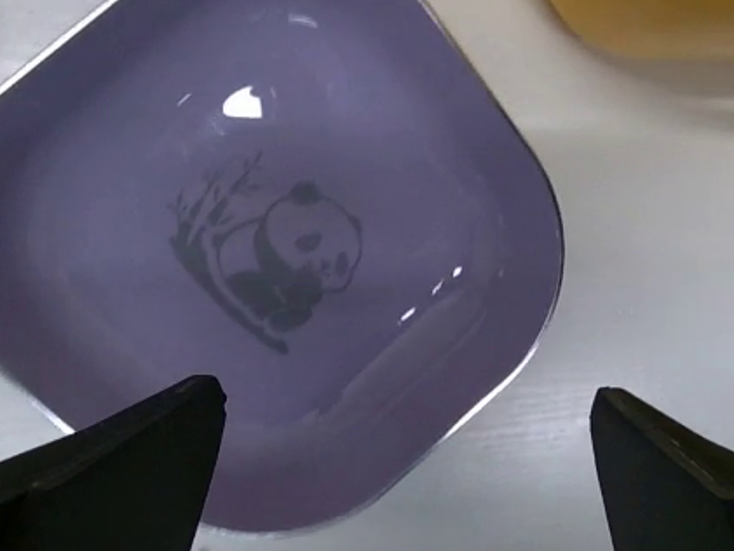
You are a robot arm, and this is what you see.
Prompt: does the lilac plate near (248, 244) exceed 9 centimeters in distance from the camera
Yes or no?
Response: yes

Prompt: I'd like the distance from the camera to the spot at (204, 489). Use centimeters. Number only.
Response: 14.4

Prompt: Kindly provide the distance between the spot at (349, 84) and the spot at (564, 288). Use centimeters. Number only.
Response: 10.0

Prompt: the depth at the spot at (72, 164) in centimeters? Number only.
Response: 20.2

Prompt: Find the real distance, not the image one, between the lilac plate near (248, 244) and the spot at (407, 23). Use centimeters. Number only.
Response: 8.0

